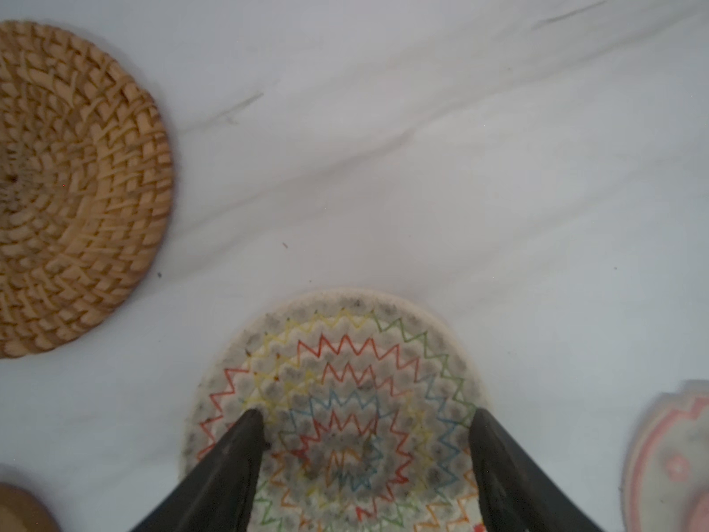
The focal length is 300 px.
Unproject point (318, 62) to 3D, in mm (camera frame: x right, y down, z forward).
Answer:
(-13, -70, 109)

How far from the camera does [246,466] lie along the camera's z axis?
3.28 inches

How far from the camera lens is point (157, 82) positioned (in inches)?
4.33

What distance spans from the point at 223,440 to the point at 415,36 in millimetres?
138

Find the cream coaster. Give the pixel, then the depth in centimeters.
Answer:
(351, 364), 10.2 centimeters

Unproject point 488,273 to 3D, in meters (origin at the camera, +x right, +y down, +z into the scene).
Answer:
(0.048, 0.002, 0.105)

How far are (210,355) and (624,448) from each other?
148 millimetres

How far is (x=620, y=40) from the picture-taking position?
0.348ft

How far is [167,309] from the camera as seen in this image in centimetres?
10.8

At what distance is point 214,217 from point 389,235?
0.06 meters

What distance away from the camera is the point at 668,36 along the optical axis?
0.11 metres

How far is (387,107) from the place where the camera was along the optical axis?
0.353 feet

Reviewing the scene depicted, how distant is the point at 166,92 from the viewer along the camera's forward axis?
0.11 metres

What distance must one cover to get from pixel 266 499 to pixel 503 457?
0.252ft

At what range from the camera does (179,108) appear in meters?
0.11
